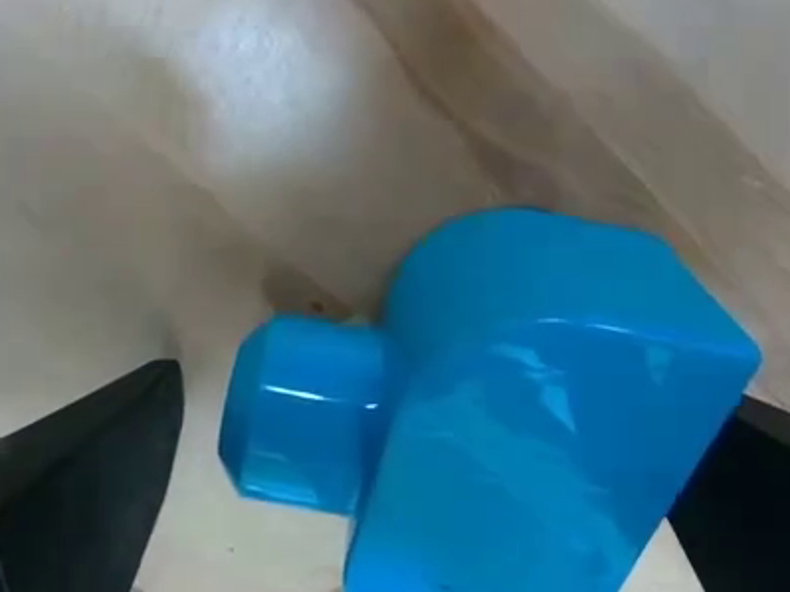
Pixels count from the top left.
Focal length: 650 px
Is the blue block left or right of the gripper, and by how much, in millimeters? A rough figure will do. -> right: 5 millimeters
